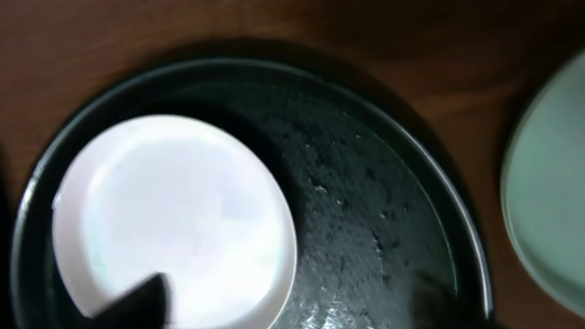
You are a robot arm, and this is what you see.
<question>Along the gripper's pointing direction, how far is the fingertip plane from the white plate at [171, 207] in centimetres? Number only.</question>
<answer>14.7</answer>
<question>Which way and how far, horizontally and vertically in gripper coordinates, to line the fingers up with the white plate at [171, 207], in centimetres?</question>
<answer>left: 8.7 / down: 5.3</answer>
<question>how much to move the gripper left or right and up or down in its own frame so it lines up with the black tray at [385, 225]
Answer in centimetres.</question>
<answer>right: 7.0 / down: 5.3</answer>
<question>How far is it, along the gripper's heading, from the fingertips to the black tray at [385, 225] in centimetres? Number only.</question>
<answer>12.2</answer>
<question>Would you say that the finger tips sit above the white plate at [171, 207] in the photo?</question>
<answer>no</answer>
